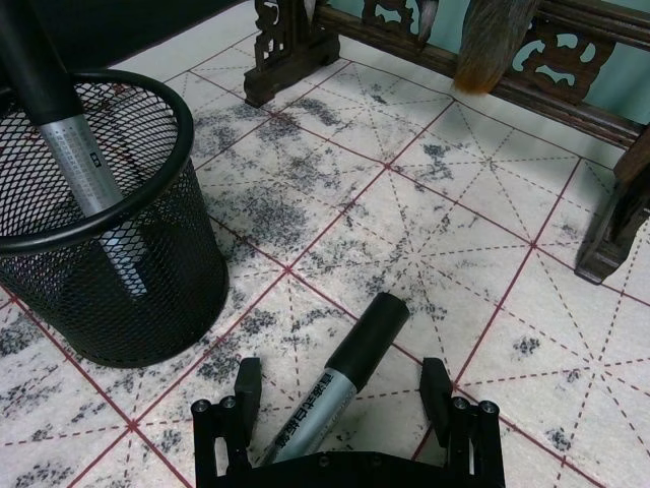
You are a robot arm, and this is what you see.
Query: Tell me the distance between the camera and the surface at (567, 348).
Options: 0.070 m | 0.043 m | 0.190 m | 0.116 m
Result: 0.190 m
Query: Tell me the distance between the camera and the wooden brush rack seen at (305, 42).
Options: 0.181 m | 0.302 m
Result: 0.302 m
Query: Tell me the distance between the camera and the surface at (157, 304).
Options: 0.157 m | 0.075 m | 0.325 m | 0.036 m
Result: 0.157 m
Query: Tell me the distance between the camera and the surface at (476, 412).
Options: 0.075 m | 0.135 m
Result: 0.135 m
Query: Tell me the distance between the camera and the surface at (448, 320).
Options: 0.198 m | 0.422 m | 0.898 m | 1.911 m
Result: 0.198 m
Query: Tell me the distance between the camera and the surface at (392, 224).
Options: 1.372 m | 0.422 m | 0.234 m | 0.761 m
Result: 0.234 m
